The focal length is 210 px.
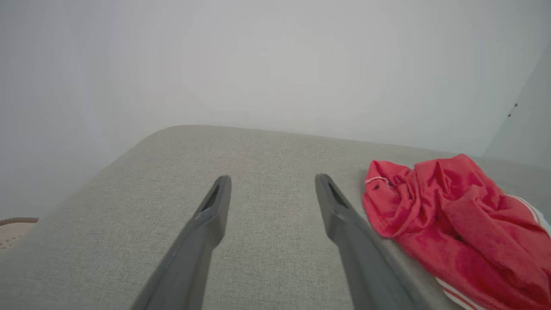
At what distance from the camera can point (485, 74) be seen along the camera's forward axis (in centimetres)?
59.7

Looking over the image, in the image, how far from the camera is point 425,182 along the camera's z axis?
26.3 centimetres

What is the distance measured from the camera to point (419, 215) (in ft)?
0.79

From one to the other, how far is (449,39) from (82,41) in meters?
1.02

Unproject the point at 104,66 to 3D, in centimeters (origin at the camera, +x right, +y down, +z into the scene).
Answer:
(-49.4, -24.3, 59.3)

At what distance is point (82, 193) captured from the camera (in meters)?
0.29

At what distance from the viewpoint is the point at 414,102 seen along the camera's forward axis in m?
0.64

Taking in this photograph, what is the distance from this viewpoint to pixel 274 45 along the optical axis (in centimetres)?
56.8

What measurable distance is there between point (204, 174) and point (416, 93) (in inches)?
25.49

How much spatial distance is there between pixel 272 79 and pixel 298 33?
13.9cm

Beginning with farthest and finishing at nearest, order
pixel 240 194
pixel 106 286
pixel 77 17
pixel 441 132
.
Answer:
1. pixel 441 132
2. pixel 77 17
3. pixel 240 194
4. pixel 106 286

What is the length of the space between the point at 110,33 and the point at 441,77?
37.36 inches

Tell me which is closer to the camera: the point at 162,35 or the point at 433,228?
the point at 433,228

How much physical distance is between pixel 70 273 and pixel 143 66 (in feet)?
1.83

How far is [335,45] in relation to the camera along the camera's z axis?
567 mm

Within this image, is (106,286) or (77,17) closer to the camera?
(106,286)

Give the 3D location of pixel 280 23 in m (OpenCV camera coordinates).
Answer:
(0.016, -0.331, 0.544)

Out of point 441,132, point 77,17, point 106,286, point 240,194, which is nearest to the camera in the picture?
point 106,286

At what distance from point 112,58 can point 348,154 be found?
686 mm

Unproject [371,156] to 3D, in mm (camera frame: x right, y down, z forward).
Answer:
(188, 13, 405)

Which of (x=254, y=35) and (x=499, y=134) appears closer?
(x=254, y=35)

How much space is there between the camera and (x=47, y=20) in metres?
0.51

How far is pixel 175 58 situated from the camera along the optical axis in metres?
0.58
